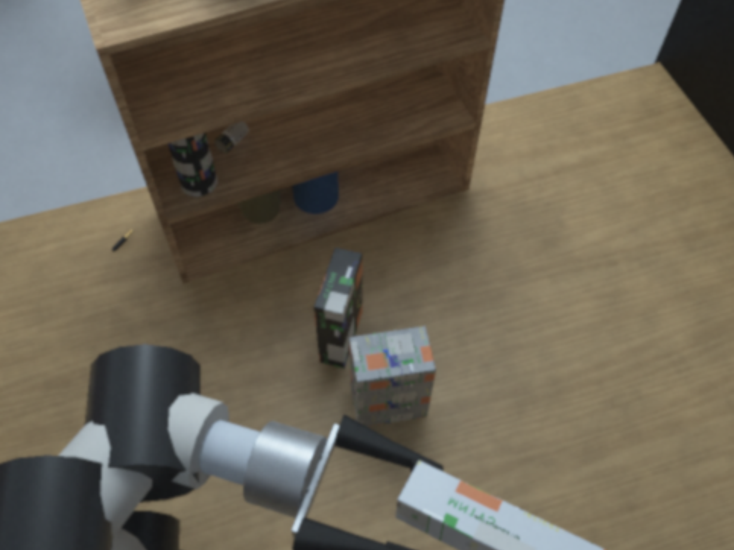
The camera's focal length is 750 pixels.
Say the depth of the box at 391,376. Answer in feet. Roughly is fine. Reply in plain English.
The estimated depth of the box at 391,376 from the camera is 3 ft.

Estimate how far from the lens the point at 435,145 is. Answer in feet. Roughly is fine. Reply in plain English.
From the viewpoint of this photo, the point at 435,145 is 4 ft away.

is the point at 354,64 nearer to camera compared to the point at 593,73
yes

